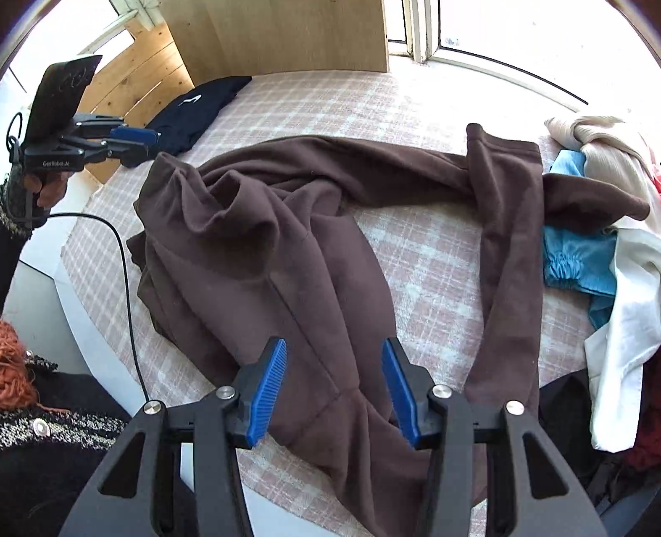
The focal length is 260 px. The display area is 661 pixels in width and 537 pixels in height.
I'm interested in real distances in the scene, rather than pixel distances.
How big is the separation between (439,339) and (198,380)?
0.245 metres

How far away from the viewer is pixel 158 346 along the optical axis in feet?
0.853

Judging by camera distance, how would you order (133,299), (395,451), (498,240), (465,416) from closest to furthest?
(465,416) < (395,451) < (498,240) < (133,299)

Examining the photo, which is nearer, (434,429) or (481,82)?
(434,429)

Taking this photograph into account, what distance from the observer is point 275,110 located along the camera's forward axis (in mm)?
396

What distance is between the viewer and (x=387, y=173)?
24.0cm

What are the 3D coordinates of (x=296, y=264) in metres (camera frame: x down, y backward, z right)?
(-0.003, -0.195, -0.026)

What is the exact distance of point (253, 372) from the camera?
8.8 cm

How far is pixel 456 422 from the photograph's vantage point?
2.34 inches

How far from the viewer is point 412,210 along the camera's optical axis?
9.99 inches

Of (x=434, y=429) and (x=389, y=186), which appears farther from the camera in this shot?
(x=389, y=186)

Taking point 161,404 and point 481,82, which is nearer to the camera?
point 161,404

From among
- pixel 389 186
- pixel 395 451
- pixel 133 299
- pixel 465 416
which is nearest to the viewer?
pixel 465 416

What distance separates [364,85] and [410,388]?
472 millimetres

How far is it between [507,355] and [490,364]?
0.050 feet

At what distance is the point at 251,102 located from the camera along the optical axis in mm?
430

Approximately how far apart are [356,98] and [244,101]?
24.7 cm

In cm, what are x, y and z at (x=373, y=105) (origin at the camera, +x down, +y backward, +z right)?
(-25.6, -34.5, 6.6)

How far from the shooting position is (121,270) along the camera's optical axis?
33.5 centimetres

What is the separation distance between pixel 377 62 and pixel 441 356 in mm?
454

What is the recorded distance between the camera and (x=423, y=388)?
0.079 meters

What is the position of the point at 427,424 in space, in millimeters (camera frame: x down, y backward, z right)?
(47, -64, 29)

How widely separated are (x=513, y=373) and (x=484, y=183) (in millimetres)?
168
